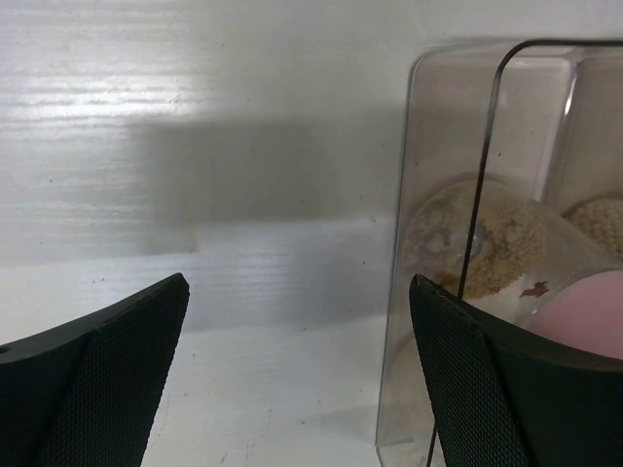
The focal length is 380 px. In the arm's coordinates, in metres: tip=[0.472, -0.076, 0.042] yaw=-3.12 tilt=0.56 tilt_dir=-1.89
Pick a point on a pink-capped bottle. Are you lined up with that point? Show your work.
Pink-capped bottle: pixel (589, 315)
Where the gripper would land: (287, 255)
Gap right in the image ≈ 0.067 m
Gap up in the image ≈ 0.015 m (as if seen from straight overhead; perspective puts the point's pixel below the landing spot)
Image right, in the arm's axes = (cos(yaw), sin(yaw)) = (cos(-3.12), sin(-3.12)) = (-1.000, -0.022)
Image up, in the arm's axes = (-sin(yaw), cos(yaw)) = (0.022, -1.000)
Move = gap right × image right + gap up × image up = 0.067 × (-1.000, -0.022) + 0.015 × (0.022, -1.000) = (-0.067, -0.016) m
New position = tip + move = (0.472, -0.076) + (-0.067, -0.016) = (0.405, -0.092) m
Length of the move = √((-0.067)² + (-0.016)²) = 0.069 m
Lined up (within 0.02 m)? 0.069 ≥ 0.02, so no
